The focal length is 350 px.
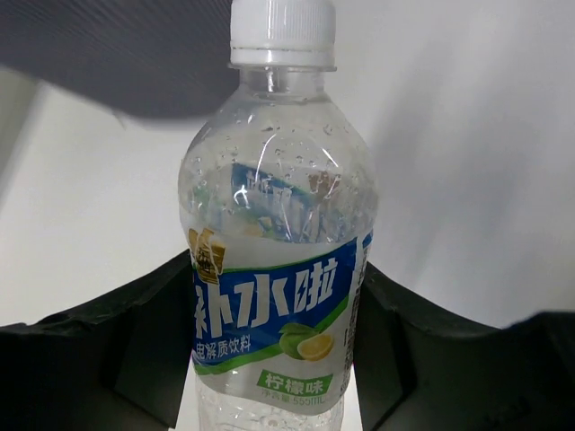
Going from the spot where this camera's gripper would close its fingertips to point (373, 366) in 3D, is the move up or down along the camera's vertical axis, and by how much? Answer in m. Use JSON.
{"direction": "down", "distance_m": 0.025}

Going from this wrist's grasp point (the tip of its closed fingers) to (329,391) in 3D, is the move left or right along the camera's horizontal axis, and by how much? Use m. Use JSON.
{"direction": "right", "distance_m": 0.020}

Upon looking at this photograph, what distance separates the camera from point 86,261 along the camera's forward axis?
452 mm

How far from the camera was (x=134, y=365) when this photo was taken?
82 mm

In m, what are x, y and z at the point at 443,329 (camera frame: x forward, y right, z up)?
(0.068, 0.030, -0.022)

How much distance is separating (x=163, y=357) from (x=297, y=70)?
92mm

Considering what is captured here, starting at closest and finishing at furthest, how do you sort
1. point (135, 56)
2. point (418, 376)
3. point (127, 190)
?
point (418, 376), point (135, 56), point (127, 190)

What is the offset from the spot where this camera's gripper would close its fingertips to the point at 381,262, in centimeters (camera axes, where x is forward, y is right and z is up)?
(19.5, 9.8, -2.6)

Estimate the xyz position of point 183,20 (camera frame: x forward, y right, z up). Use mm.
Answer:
(240, -71, 136)

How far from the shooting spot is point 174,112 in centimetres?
35.4

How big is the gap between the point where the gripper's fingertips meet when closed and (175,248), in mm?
294

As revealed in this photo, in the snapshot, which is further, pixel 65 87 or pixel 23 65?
pixel 65 87

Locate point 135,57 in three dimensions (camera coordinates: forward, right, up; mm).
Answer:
(249, -109, 115)

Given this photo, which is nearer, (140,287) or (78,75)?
(140,287)

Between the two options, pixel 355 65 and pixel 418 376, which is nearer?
pixel 418 376

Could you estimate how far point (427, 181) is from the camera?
1.121ft

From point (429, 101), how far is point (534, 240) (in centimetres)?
16.2

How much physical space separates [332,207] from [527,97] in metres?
0.33

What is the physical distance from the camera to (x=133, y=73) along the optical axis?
26.8cm

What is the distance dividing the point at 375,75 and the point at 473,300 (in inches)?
9.57

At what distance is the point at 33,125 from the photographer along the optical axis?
518 mm

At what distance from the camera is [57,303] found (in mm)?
457

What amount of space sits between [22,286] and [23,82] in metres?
0.29

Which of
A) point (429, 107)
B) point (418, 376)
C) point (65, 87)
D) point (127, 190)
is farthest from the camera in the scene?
point (127, 190)

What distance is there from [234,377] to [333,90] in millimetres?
339

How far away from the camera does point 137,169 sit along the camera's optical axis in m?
0.45

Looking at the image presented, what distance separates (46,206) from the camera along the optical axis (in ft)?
1.60
